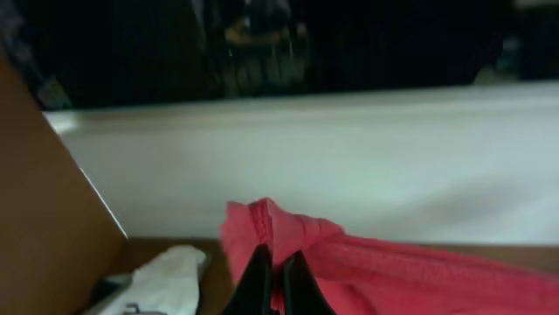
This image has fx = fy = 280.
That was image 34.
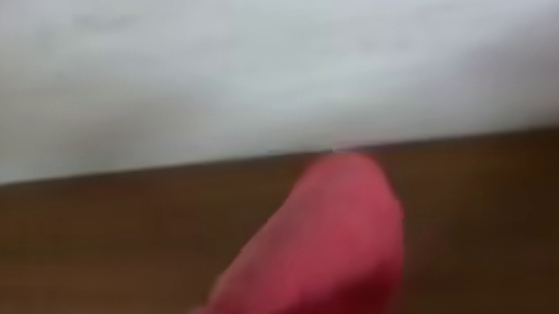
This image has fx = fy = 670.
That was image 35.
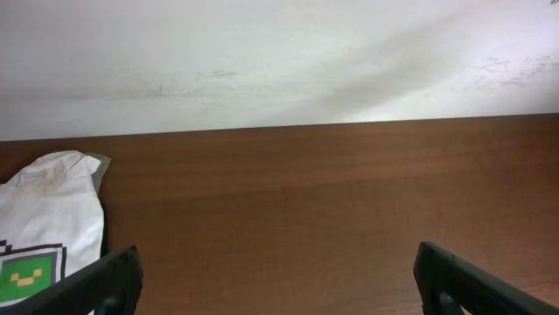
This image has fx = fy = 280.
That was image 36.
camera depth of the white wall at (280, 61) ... 48 centimetres
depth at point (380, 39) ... 47 centimetres
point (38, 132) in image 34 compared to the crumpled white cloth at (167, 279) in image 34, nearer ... point (38, 132) in image 34
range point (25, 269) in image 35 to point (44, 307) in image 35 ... 4 centimetres
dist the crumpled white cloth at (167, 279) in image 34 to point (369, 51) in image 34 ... 65 centimetres
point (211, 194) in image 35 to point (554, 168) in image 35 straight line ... 25 centimetres
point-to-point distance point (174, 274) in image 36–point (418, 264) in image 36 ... 48 centimetres
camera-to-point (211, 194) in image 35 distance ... 51 centimetres
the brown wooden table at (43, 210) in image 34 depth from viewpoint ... 57 centimetres
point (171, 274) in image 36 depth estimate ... 49 centimetres
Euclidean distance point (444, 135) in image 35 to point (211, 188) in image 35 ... 18 centimetres
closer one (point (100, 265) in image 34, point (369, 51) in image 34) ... point (369, 51) in image 34
